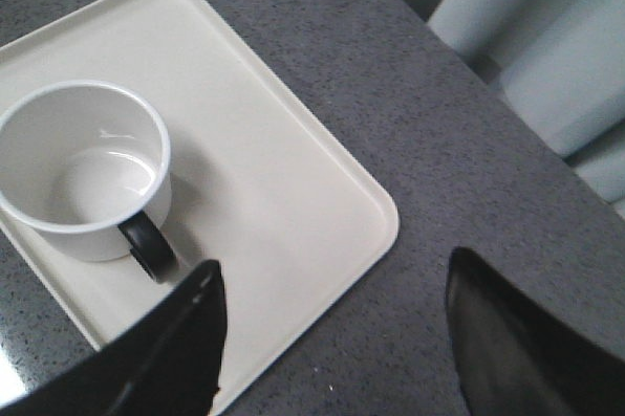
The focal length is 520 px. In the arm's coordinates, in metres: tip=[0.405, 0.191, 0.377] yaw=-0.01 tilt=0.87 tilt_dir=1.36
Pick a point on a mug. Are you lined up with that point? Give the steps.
Mug: pixel (85, 144)
Spot straight below the gripper: (259, 385)
Error right in the image ~ -0.127 m
Error up in the image ~ 0.148 m
Image right, in the arm's axes = (cos(yaw), sin(yaw)) = (cos(-0.01), sin(-0.01)) = (1.000, -0.010)
Image up, in the arm's axes = (-sin(yaw), cos(yaw)) = (0.010, 1.000)
Move = error right * image right + error up * image up = -0.127 * (1.000, -0.010) + 0.148 * (0.010, 1.000) = (-0.126, 0.149) m
Target = tip + move = (0.405, 0.191) + (-0.126, 0.149) = (0.279, 0.340) m
Length of the move = sqrt((-0.126)**2 + 0.149**2) = 0.195 m
Lined up (within 0.02 m)? 0.195 >= 0.02, so no
